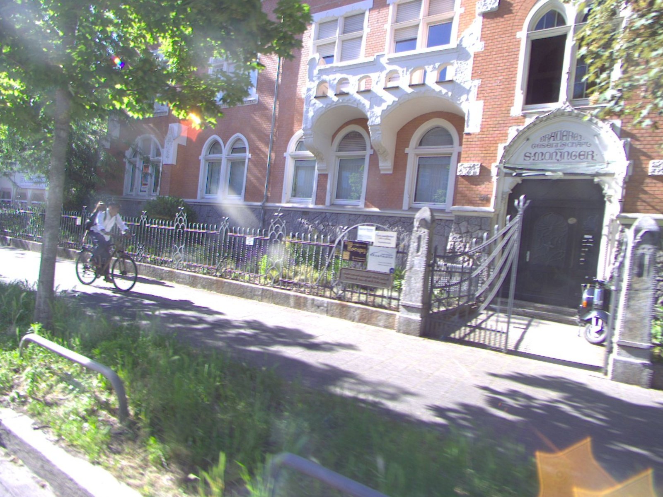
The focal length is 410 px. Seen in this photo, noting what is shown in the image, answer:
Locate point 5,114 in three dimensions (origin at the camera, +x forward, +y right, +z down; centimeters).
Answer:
(556, -445, -175)

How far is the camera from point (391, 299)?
6.70 metres

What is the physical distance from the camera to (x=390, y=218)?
43.4ft

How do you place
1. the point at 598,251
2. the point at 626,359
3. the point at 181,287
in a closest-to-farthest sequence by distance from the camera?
the point at 626,359 → the point at 181,287 → the point at 598,251

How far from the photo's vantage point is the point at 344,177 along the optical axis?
14.7m

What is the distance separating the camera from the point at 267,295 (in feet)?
26.1

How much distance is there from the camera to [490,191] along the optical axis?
34.3ft

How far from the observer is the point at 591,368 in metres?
5.49

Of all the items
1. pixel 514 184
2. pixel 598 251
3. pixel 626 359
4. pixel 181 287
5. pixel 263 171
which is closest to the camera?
pixel 626 359

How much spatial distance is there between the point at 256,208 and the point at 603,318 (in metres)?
12.2

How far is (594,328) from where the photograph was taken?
7.20 m

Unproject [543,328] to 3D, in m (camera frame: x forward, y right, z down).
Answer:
(8.37, 4.31, 1.57)

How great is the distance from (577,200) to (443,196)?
382 cm

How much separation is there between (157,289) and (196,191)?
10478 mm

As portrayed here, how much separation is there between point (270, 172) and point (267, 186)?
22.1 inches

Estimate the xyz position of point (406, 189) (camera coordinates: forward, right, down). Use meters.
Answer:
(12.94, 2.34, -1.80)

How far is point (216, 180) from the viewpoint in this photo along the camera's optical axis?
60.1 feet

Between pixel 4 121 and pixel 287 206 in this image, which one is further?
pixel 287 206

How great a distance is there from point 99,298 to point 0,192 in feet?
149

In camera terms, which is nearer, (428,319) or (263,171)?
(428,319)

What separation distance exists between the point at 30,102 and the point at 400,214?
996 cm

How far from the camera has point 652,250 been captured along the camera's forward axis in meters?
4.86
